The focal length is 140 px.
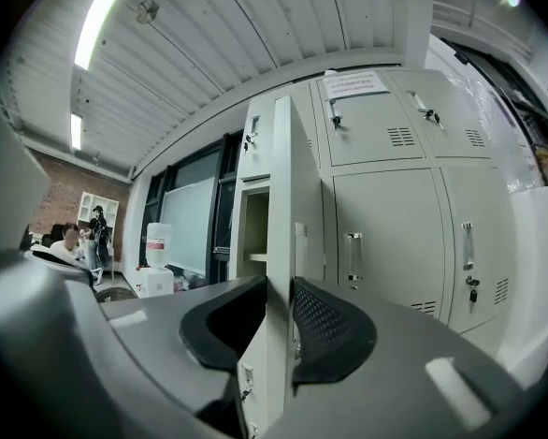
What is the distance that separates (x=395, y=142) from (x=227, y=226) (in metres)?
1.645

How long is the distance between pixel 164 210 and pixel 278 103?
308.9 cm

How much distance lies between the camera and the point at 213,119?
4.973ft

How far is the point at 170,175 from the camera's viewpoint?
8.241 ft

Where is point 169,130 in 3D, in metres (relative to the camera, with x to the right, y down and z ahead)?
(-1.842, -1.513, 1.911)

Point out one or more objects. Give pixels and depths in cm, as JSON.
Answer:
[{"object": "door", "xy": [281, 192], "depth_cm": 11.8}]

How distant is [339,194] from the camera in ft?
1.068

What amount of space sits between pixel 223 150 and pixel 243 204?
154.0 centimetres

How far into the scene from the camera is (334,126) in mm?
353

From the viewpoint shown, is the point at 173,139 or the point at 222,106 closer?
the point at 222,106

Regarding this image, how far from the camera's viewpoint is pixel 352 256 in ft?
0.959

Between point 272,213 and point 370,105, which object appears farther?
point 370,105

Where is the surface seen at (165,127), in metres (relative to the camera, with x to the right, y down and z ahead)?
(-1.889, -1.529, 1.826)

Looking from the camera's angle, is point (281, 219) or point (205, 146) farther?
point (205, 146)

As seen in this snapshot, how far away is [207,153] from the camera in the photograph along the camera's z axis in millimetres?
2052

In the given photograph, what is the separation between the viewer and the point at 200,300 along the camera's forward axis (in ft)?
0.221

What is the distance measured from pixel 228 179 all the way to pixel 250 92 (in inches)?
39.89

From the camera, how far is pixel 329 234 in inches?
12.76
